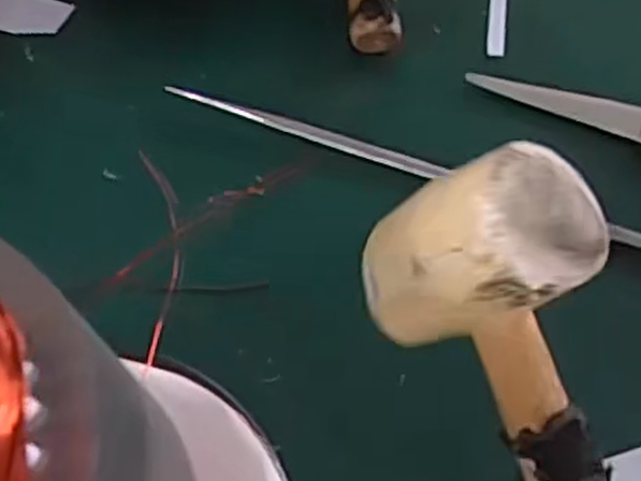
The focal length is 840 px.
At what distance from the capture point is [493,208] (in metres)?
0.210

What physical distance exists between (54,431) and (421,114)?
256 mm

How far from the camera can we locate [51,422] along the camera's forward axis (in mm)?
214

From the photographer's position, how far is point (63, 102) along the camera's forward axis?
0.455 metres

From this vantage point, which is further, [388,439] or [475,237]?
[388,439]

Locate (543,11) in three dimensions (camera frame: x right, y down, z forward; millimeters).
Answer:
(124, -128, 453)

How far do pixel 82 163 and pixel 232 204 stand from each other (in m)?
0.085

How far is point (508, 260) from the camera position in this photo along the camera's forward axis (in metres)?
0.212

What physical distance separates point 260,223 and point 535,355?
19.7cm

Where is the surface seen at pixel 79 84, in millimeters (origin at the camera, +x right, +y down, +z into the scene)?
(-130, -85, 461)

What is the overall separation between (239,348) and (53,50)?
8.64 inches

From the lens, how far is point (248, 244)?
1.308 ft

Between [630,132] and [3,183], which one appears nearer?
[630,132]

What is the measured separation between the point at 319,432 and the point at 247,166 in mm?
139

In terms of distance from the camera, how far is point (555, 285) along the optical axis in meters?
0.214

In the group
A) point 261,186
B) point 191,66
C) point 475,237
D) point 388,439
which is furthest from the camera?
point 191,66

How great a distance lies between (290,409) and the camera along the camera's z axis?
1.158 feet

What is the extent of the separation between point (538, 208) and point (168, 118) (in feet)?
0.888

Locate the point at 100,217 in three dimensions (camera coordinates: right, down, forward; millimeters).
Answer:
(-107, -12, 417)

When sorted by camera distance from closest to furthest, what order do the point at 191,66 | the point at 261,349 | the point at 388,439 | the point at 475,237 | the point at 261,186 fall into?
1. the point at 475,237
2. the point at 388,439
3. the point at 261,349
4. the point at 261,186
5. the point at 191,66

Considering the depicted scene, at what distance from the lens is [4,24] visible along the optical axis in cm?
48.8

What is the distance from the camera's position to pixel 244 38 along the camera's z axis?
468 mm

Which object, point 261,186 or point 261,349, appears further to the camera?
point 261,186
